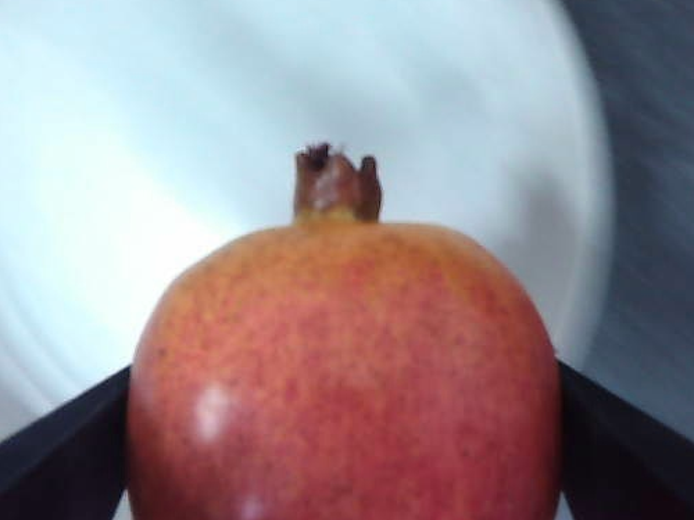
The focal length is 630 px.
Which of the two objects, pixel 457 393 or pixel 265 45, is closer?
pixel 457 393

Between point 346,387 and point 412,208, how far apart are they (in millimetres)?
102

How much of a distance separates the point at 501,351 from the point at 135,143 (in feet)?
0.440

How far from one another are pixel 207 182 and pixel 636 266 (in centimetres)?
12.6

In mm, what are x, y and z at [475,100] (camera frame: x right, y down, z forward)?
(36, -45, 175)

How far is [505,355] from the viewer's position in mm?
97

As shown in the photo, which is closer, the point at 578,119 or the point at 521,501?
the point at 521,501

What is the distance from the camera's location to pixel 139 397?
0.100 m

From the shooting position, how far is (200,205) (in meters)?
0.188

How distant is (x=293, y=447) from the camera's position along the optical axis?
8.5cm

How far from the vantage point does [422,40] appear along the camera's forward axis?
17.4 centimetres

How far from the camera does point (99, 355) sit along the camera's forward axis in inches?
7.84

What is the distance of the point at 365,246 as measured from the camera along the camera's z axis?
0.099 m

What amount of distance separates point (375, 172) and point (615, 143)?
0.097m

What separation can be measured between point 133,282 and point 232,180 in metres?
0.045

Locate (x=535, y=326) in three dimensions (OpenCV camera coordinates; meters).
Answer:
(0.032, 0.011, 0.106)

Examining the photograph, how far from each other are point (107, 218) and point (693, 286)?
172 mm

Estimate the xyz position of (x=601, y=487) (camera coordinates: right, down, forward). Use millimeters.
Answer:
(40, 36, 102)

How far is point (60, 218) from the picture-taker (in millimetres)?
193

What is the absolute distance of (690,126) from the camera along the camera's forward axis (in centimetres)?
17.2

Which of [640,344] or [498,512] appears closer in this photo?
[498,512]
